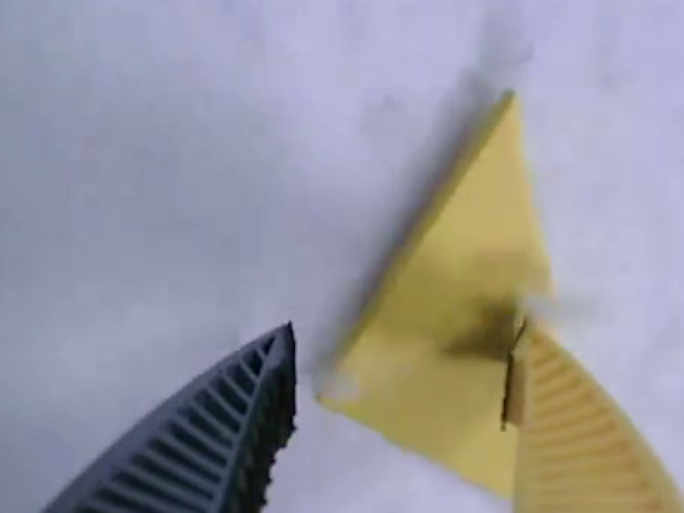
Quick sanity check: the yellow triangle @ x=462, y=293 more than 200 millimeters out from the camera? Answer in JSON.
Answer:
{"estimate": false}
distance from the yellow triangle @ x=462, y=293 to the surface at x=309, y=242 (millimeters)? Answer in JSON.
Answer:
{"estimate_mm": 32}
The surface at x=298, y=392 and the surface at x=447, y=91: which is further from the camera? Answer in JSON.
Answer:
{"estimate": "surface at x=298, y=392"}
What's the distance from my viewpoint to the surface at x=668, y=270 (millimeters)? Answer in JSON.
Answer:
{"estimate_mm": 133}
Between the surface at x=447, y=91 and the surface at x=337, y=466, what's the distance (millimeters)? Answer in JSON.
Answer:
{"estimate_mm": 84}
Range to the surface at x=622, y=228 (millimeters)? Answer in JSON.
Answer:
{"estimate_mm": 131}
how far away is the surface at x=280, y=336 from the camera in this shot
(in millimeters) Answer in JSON.
Answer:
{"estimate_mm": 119}
Find the real distance, not the image one, between the surface at x=668, y=270 and the surface at x=280, y=336. (in millimeters) Answer in JSON.
Answer:
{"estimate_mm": 77}
